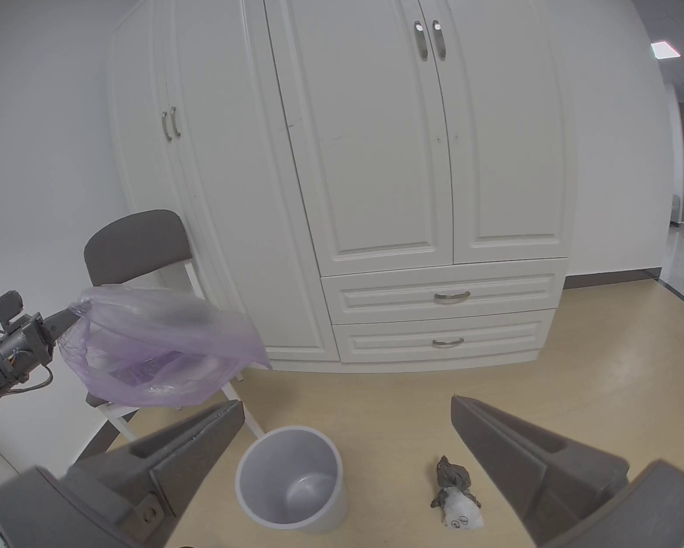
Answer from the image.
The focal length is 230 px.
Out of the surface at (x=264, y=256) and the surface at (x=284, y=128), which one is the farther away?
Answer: surface at (x=264, y=256)
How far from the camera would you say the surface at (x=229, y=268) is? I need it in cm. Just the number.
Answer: 75.5
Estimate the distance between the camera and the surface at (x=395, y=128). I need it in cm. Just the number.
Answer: 50.0
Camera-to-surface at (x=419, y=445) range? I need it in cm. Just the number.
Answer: 54.4
